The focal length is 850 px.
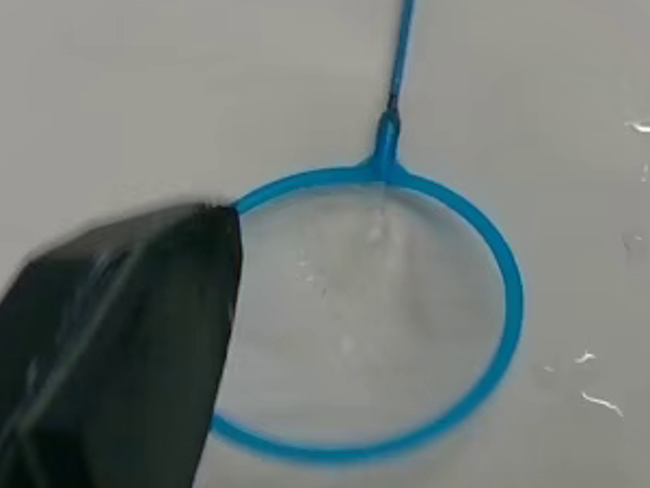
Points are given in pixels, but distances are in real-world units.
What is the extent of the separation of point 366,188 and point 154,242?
90mm

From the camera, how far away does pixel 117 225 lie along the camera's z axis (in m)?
0.082

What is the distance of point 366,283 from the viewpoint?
0.157 meters

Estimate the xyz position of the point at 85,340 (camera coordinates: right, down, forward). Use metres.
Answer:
(-0.017, 0.007, 0.066)

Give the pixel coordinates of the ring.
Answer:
(512, 296)

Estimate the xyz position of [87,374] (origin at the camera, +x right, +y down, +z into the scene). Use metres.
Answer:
(-0.017, 0.010, 0.067)

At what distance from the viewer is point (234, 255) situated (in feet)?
0.331

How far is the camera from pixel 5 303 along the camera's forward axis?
0.071 metres

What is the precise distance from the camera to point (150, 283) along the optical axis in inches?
2.98

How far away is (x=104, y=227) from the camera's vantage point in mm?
82

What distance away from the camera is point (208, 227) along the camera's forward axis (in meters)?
0.092

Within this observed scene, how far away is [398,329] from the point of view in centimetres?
15.3
